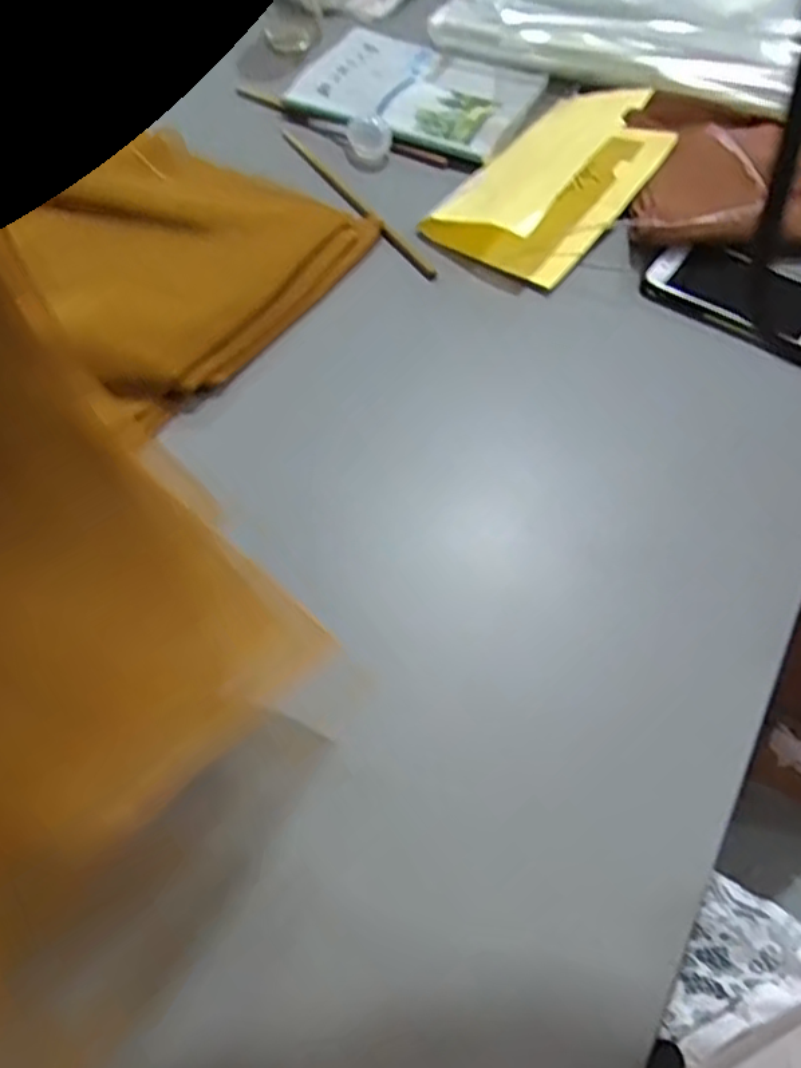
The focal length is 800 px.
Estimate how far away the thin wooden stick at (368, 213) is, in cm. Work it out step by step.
Edge pixels: (283, 130), (436, 277)
Real size: about 17.8 cm
Size in the image = sqrt((436 - 283)^2 + (277 - 130)^2) = 212 px
Depth = focal length * real size / size in the image = 800 * 17.8 / 212 = 67.2 cm
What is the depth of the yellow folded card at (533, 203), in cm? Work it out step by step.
Edge pixels: (463, 256), (650, 90)
Real size: about 20.3 cm
Size in the image = sqrt((650 - 463)^2 + (256 - 90)^2) = 250 px
Depth = focal length * real size / size in the image = 800 * 20.3 / 250 = 65.0 cm
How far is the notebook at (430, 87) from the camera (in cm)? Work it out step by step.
Edge pixels: (306, 65), (523, 124)
Real size: about 20.4 cm
Size in the image = sqrt((523 - 306)^2 + (124 - 65)^2) = 225 px
Depth = focal length * real size / size in the image = 800 * 20.4 / 225 = 72.5 cm
